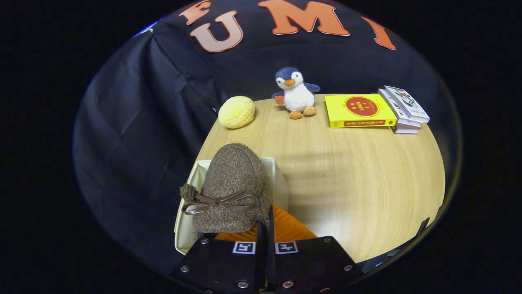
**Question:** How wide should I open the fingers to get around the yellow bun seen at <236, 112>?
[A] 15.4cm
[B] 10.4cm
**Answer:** A

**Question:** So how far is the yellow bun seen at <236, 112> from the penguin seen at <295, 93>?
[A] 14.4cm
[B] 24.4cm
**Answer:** B

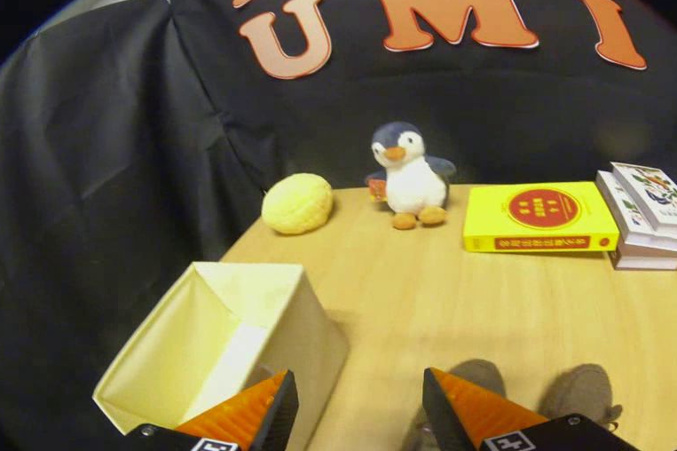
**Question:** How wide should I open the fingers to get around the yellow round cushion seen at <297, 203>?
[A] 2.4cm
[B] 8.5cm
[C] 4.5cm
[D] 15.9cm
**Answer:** D

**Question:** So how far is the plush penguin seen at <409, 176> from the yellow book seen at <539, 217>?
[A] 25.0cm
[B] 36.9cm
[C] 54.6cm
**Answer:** A

